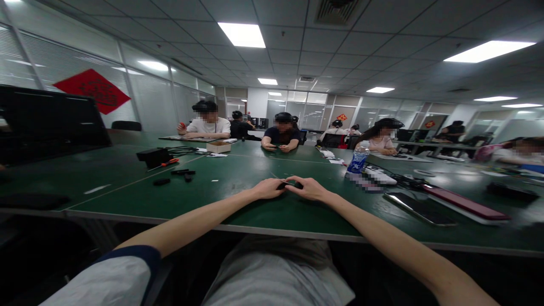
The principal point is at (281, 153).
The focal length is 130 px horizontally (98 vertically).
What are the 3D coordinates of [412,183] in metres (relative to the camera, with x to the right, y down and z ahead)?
(0.613, 0.189, 0.619)

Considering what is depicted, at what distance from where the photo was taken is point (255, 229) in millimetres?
296

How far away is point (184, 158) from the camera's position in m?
0.725

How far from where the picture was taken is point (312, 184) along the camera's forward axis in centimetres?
39.6

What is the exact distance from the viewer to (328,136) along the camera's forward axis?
2642 mm

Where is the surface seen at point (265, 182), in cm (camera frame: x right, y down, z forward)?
(-5.1, 11.8, 39.8)

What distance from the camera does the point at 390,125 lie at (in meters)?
1.342

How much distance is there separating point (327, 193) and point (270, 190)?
6.46 inches

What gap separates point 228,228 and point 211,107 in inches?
59.46

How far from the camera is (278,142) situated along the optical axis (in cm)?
140.4

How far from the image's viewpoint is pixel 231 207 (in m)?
0.314

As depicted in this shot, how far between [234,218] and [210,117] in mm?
1474

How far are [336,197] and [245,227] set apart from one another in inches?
9.88

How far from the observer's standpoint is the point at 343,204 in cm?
34.0

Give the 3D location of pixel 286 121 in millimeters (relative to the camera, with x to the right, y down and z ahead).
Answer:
(35, -392, 1209)

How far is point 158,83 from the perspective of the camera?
345.2cm

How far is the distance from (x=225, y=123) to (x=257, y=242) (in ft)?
4.886

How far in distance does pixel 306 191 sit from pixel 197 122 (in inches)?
68.26
